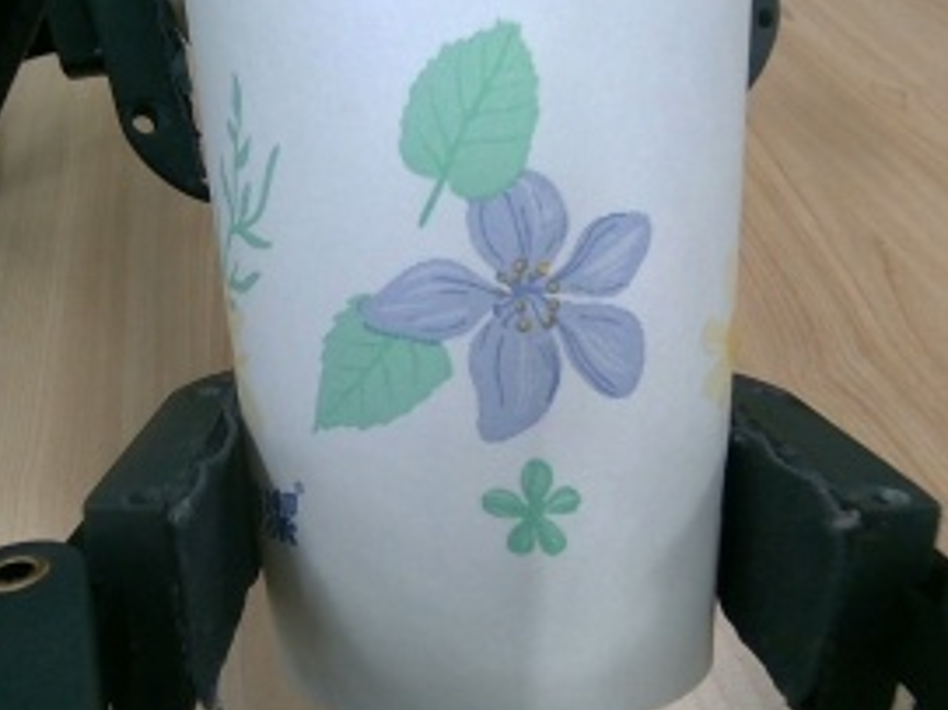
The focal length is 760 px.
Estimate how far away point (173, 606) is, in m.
0.068
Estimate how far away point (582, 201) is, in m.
0.066
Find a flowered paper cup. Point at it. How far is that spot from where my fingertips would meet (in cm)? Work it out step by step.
Where the fingertips would meet: pixel (471, 429), depth ≈ 11.2 cm
Flowered paper cup: pixel (470, 120), depth ≈ 6.4 cm
Forward = object depth - fingertip depth = 6.4 - 11.2 = -4.8 cm
Right of the fingertips ≈ -0.4 cm
Down from the fingertips ≈ -2.9 cm
Straight-line distance = √(forward² + right² + down²) = √((-4.8)² + (-0.4)² + (-2.9)²) = 5.6 cm
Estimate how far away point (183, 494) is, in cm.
6.9
